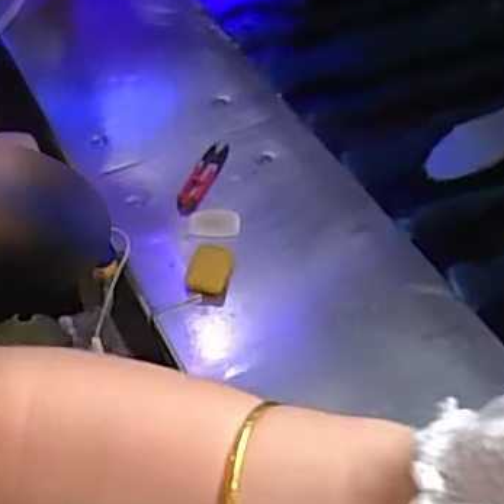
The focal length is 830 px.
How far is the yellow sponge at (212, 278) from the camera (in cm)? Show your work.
Opposite edges: (217, 244), (202, 301)
Real span across the view ≈ 5.1 cm
Span in the image = sqrt((217 - 202)^2 + (301 - 244)^2) = 59 px
Distance from the camera = focal length * real span / span in the image = 830 * 5.1 / 59 = 71.7 cm
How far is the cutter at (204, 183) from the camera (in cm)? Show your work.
Opposite edges: (223, 144), (180, 215)
Real span across the view ≈ 8.1 cm
Span in the image = sqrt((223 - 180)^2 + (215 - 144)^2) = 83 px
Distance from the camera = focal length * real span / span in the image = 830 * 8.1 / 83 = 81.0 cm
